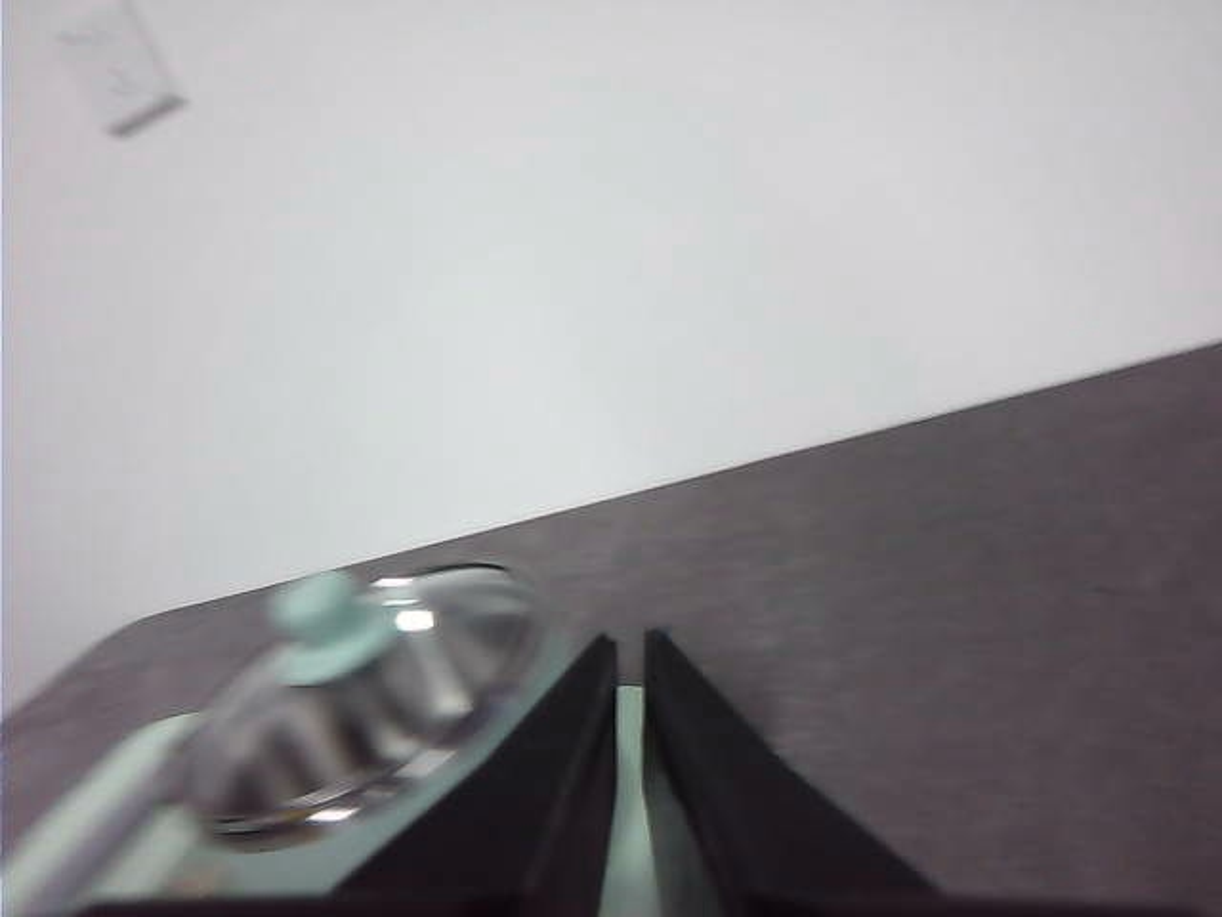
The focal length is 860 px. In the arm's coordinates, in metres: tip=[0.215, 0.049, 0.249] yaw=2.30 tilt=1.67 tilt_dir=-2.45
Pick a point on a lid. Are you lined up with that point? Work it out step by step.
Lid: at (373, 698)
Where the gripper would land if lowered straight down: below the picture
Offset right in the picture ≈ -0.137 m
Offset up in the picture ≈ 0.187 m
Picture right, in the arm's axes = (cos(yaw), sin(yaw)) = (cos(2.30), sin(2.30)) = (-0.666, 0.746)
Picture up, in the arm's axes = (-sin(yaw), cos(yaw)) = (-0.746, -0.666)
Move = offset right · picture right + offset up · picture up = -0.137 · (-0.666, 0.746) + 0.187 · (-0.746, -0.666) = (-0.048, -0.227) m
New position = tip + move = (0.215, 0.049) + (-0.048, -0.227) = (0.167, -0.178) m
Length of the move = √((-0.048)² + (-0.227)²) = 0.232 m
Lined up (within 0.02 m)? 0.232 ≥ 0.02, so no
